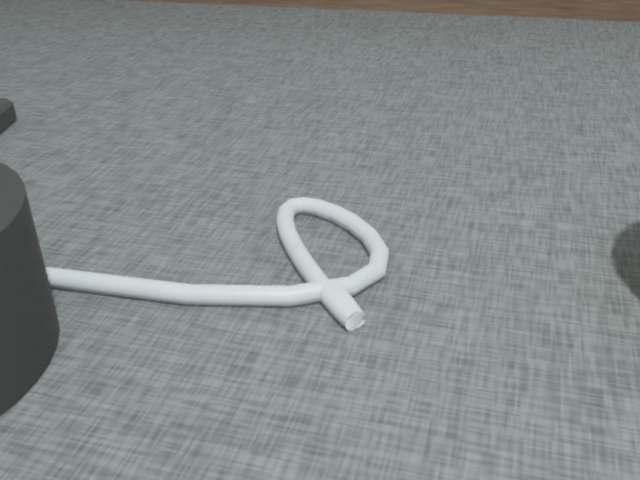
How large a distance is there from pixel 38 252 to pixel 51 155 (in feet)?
0.509

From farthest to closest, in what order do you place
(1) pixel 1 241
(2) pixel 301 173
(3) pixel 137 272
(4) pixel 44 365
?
(2) pixel 301 173 > (3) pixel 137 272 > (4) pixel 44 365 > (1) pixel 1 241

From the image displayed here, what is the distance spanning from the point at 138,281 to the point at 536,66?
12.76 inches

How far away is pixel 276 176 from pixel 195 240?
0.063 m

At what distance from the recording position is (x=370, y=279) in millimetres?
240

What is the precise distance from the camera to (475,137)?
1.173ft

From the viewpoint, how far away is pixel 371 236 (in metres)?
0.260

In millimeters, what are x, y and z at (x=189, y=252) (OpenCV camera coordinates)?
(-49, 5, 266)

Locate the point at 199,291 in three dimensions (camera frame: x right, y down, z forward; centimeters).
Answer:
(-3.9, 1.7, 23.3)

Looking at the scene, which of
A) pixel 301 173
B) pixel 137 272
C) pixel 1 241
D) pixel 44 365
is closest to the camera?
pixel 1 241

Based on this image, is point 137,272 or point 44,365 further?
point 137,272

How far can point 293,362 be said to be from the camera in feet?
0.689

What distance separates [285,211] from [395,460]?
0.125 metres

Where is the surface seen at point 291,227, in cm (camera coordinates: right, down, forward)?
(-1.1, -0.5, 26.8)

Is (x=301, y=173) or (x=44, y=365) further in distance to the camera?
(x=301, y=173)

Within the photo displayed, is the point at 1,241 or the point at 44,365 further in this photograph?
the point at 44,365

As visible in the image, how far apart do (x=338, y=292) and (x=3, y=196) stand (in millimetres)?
103

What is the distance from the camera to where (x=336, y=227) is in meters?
0.280

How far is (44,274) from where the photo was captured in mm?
213

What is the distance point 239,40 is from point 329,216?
29.4 centimetres

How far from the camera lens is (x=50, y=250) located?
0.269 meters

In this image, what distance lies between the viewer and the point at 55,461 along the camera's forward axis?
0.179 meters

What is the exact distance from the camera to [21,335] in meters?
0.195
